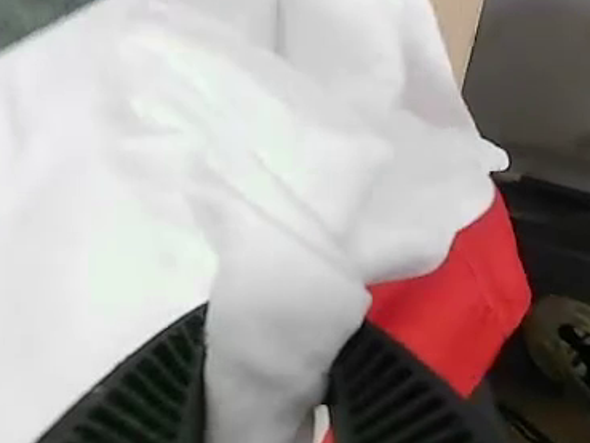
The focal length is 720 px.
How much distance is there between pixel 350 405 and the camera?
105 mm

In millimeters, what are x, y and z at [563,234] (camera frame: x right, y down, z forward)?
(360, 17, 967)

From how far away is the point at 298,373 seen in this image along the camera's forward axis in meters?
0.123

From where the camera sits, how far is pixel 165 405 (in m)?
0.102

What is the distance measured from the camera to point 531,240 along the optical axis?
96.6cm

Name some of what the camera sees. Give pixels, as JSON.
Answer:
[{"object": "white shirt", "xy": [147, 178]}]

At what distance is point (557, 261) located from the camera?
38.21 inches

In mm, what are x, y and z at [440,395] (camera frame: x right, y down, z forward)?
(21, 25, 103)

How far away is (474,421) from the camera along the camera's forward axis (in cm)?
9.8

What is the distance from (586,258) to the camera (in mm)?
972

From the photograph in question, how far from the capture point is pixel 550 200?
0.961 m
